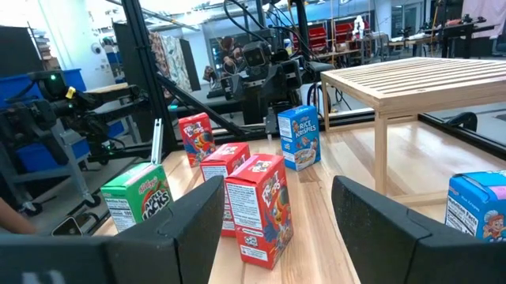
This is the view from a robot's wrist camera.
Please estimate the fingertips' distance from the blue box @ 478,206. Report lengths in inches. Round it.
roughly 7 in

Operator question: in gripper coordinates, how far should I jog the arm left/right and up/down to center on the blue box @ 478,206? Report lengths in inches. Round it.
right 6 in, then down 2 in

